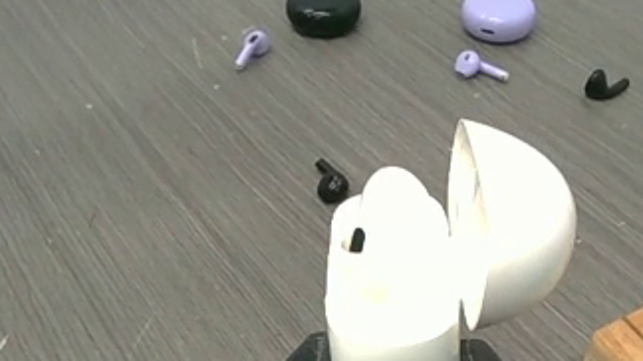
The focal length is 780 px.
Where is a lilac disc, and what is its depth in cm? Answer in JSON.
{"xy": [501, 14], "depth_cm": 49.6}
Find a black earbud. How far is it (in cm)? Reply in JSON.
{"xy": [328, 181], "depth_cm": 39.5}
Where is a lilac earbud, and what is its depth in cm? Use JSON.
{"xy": [469, 64], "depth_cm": 47.2}
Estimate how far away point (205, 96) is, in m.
0.456
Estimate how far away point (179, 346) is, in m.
0.330
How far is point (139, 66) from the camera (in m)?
0.475
